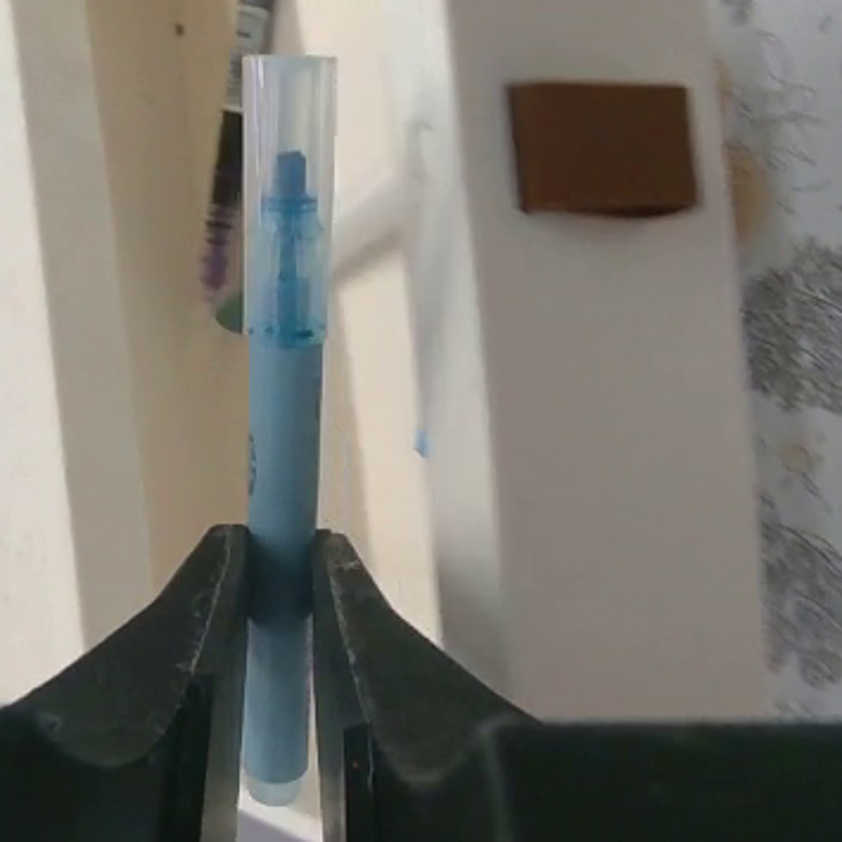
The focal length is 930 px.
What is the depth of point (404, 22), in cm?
14.4
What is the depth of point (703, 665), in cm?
16.5
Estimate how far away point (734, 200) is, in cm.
33.1
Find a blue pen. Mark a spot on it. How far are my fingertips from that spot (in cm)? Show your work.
Where the fingertips would meet: at (278, 550), depth ≈ 14.9 cm
Blue pen: at (288, 91), depth ≈ 12.5 cm
Ahead = object depth − fingertip depth = 12.5 − 14.9 = -2.4 cm
Right of the fingertips ≈ 0.1 cm
Down from the fingertips ≈ -6.4 cm
Straight-line distance = √(ahead² + right² + down²) = √((-2.4)² + 0.1² + (-6.4)²) = 6.8 cm
